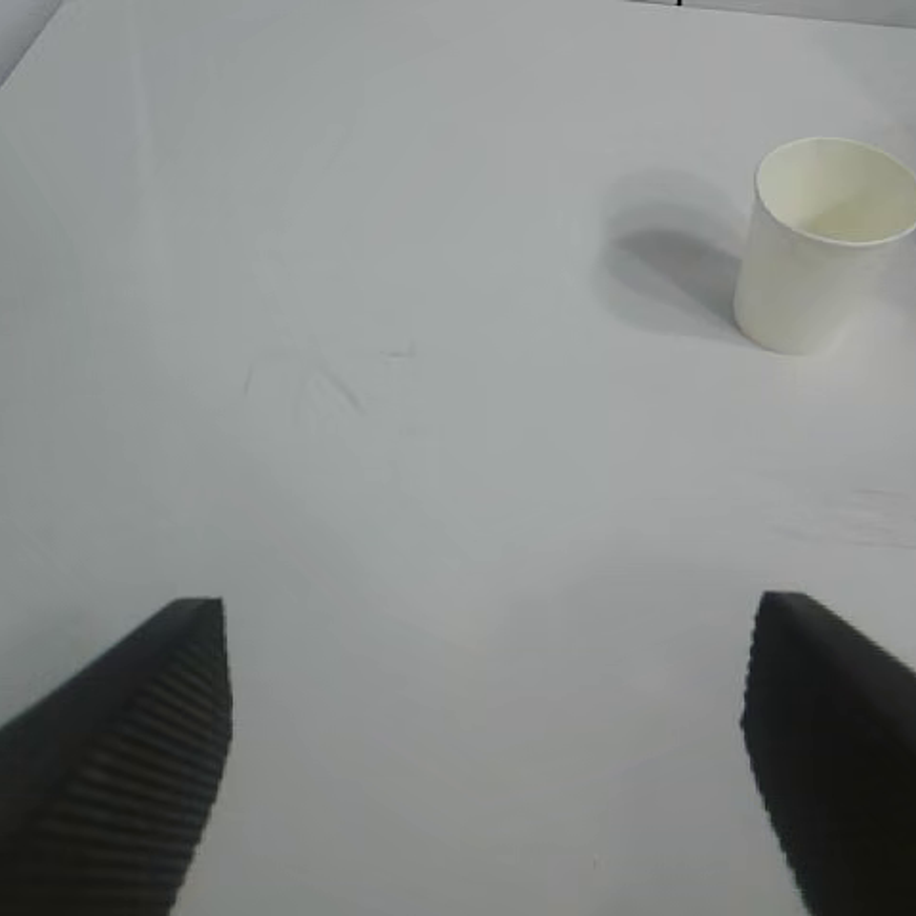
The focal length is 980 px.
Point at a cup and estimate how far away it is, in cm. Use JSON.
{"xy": [836, 201], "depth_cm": 46.5}
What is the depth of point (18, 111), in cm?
56.8
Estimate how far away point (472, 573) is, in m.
0.404
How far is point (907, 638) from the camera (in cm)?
39.1
